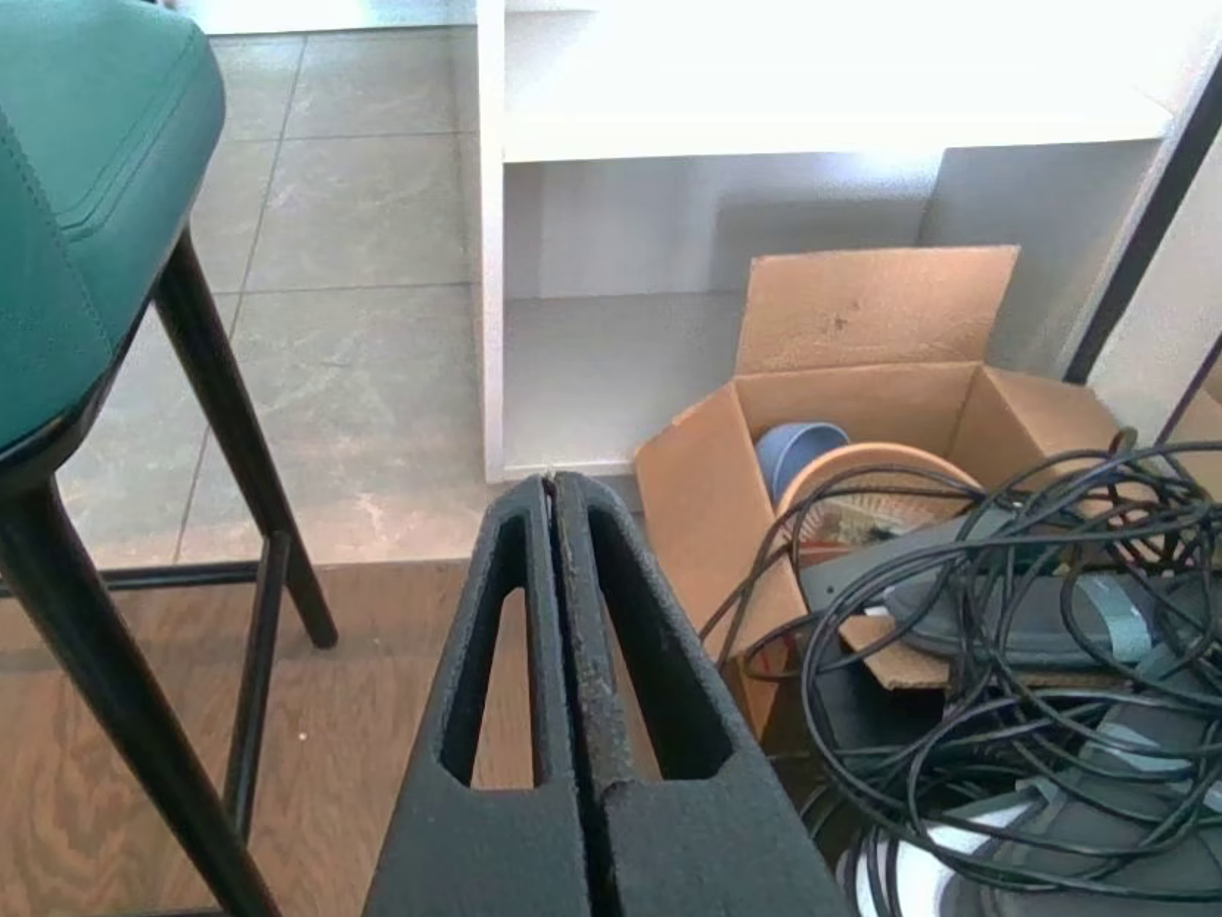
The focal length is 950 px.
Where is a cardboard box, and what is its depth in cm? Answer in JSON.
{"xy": [866, 319], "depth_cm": 87.3}
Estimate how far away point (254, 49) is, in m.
2.252
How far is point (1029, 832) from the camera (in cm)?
49.1
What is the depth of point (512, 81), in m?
0.815
